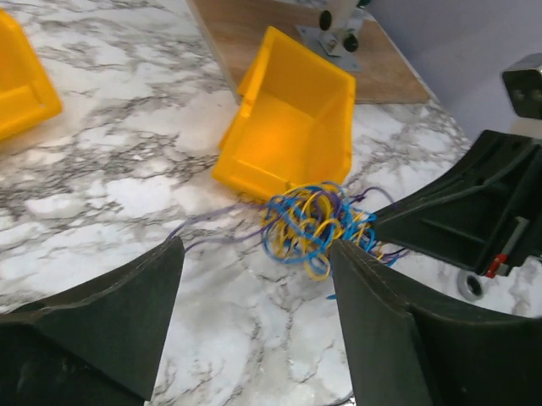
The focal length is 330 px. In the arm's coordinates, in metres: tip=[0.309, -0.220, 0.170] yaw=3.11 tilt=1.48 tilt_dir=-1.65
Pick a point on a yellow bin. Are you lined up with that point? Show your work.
Yellow bin: at (286, 139)
Going straight down, the gripper lands at: (184, 328)
Gap right in the image ≈ 0.089 m
Gap up in the image ≈ 0.233 m
Image right, in the arm's axes = (cos(yaw), sin(yaw)) = (cos(3.11), sin(3.11)) = (-1.000, 0.032)
Image up, in the arm's axes = (-sin(yaw), cos(yaw)) = (-0.032, -1.000)
Move = gap right * image right + gap up * image up = 0.089 * (-1.000, 0.032) + 0.233 * (-0.032, -1.000) = (-0.096, -0.230) m
Target = tip + move = (0.309, -0.220) + (-0.096, -0.230) = (0.213, -0.450) m
Distance to move = sqrt((-0.096)^2 + (-0.230)^2) = 0.249 m
Lined up (within 0.02 m)? 0.249 >= 0.02, so no
